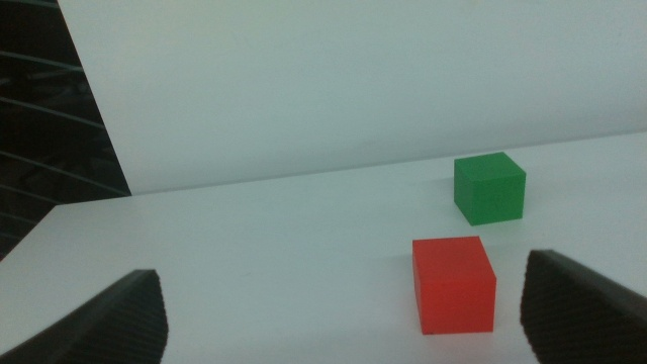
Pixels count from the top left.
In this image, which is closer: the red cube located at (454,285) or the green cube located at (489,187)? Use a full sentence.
Depth-wise, of the red cube located at (454,285) and the green cube located at (489,187), the nearer is the red cube.
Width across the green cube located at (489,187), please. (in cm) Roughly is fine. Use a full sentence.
A grasp on the green cube located at (489,187) requires a jaw opening of about 7 cm.
